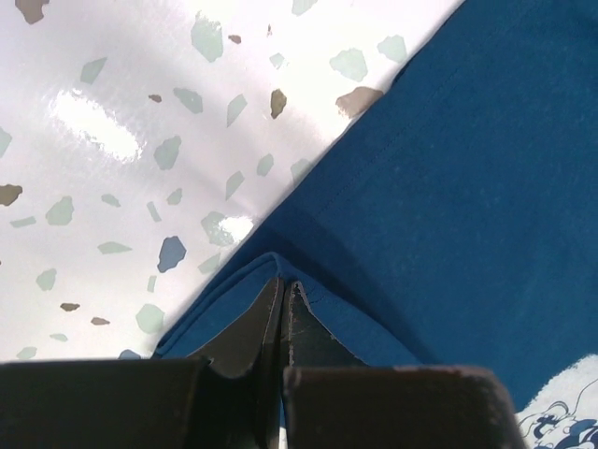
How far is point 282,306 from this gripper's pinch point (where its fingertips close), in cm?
3.4

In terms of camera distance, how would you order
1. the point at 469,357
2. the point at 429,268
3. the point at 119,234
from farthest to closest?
the point at 469,357, the point at 429,268, the point at 119,234

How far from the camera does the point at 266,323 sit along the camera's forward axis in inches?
3.83

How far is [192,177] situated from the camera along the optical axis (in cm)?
17.1

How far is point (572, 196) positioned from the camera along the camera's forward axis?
0.213 meters

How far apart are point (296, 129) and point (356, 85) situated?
0.034 metres

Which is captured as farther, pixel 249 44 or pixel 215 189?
pixel 215 189

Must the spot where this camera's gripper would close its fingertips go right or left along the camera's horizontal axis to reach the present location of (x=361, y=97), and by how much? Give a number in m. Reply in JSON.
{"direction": "right", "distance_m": 0.034}

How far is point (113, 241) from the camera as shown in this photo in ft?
0.579

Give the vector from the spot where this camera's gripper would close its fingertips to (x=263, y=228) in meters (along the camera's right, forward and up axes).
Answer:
(-0.013, 0.039, 0.024)

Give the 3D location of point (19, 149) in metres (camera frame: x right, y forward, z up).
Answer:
(-0.121, 0.153, 0.033)

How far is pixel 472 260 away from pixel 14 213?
0.791 ft

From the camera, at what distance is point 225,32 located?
5.84 inches

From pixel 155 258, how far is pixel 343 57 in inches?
5.19

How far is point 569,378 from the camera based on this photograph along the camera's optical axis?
28.5 centimetres

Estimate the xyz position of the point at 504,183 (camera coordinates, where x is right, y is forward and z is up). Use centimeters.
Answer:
(11.1, 20.2, 2.4)

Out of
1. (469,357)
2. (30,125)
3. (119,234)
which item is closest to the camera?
(30,125)

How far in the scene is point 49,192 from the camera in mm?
162

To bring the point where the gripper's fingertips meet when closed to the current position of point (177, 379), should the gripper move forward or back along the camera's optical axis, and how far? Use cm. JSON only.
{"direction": "back", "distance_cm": 11.6}

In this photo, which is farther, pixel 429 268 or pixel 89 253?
pixel 429 268

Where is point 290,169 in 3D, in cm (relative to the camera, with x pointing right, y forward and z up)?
(-0.7, 17.8, 2.8)

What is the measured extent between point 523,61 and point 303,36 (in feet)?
0.358

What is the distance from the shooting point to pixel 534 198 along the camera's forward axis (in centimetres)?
20.9

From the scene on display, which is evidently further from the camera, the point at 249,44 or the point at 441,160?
the point at 441,160

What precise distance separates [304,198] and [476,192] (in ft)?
0.319

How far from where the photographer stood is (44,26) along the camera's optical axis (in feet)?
0.450

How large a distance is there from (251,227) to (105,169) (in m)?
0.072
